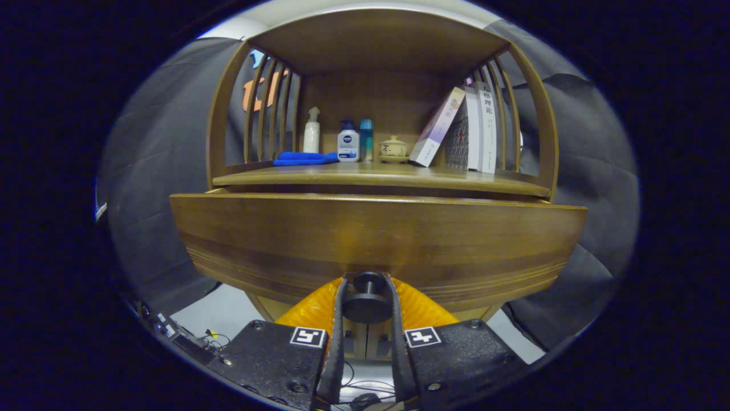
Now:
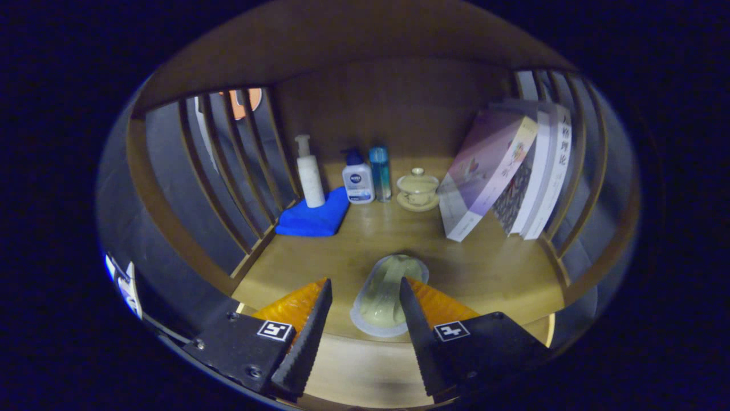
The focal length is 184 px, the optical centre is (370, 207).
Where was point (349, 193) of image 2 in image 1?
[339, 151]
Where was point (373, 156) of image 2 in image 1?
[363, 125]
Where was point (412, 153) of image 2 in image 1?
[390, 130]
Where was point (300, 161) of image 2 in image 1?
[308, 124]
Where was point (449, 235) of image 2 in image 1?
[417, 160]
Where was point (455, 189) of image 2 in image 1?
[421, 140]
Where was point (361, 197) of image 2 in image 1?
[349, 155]
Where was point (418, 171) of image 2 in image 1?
[394, 137]
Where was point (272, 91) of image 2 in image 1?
[303, 81]
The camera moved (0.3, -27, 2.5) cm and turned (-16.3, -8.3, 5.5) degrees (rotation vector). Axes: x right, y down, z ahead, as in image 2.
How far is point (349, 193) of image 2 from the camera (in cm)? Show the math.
Same point in image 1: (339, 151)
Lens distortion: too large to triangulate
Estimated depth ≈ 39.9 cm
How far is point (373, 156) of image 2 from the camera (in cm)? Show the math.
Same point in image 1: (363, 125)
Lens distortion: too large to triangulate
Estimated depth ≈ 34.5 cm
